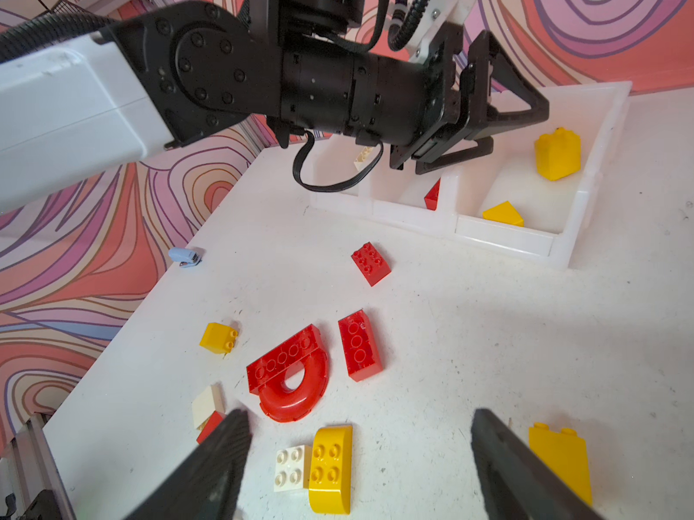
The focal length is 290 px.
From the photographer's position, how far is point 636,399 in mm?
208

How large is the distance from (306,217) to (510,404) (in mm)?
410

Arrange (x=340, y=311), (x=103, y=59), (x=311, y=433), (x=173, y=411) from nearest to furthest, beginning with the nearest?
(x=103, y=59)
(x=311, y=433)
(x=340, y=311)
(x=173, y=411)

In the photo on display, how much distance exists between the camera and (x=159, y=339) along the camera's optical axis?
527 millimetres

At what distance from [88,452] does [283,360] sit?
0.35m

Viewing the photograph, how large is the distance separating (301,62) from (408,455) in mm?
305

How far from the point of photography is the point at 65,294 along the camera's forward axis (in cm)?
58.5

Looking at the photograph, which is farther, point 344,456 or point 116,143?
point 344,456

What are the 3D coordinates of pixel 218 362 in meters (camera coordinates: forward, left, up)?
(0.428, 0.183, -0.138)

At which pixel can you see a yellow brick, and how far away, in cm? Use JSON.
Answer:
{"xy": [331, 468], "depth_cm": 25.8}

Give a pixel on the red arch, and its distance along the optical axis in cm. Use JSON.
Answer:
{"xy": [292, 382], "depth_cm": 35.2}

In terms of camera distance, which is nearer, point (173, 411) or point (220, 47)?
point (220, 47)

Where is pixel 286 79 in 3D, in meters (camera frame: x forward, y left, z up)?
(0.203, 0.041, 0.116)

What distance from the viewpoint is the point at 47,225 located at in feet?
1.83

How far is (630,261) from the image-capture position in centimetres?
25.8

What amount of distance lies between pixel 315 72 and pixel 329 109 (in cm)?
2.4

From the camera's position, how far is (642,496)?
18.2cm

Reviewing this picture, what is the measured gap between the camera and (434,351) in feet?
0.97

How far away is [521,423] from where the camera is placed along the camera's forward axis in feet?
0.76
